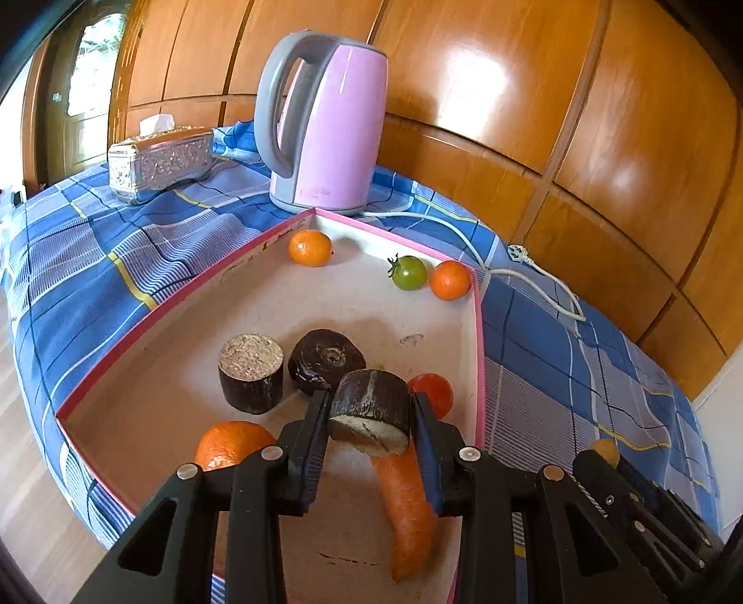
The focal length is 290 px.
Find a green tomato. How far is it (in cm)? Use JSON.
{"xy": [409, 272], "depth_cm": 24.4}
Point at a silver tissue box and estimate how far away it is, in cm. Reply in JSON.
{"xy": [157, 162], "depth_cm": 28.3}
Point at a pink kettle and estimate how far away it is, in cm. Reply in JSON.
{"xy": [324, 130], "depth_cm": 27.0}
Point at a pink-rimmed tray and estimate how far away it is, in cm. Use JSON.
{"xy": [153, 320], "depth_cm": 12.7}
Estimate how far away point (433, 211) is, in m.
0.465
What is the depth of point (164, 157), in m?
0.289
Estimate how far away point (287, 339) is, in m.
0.181
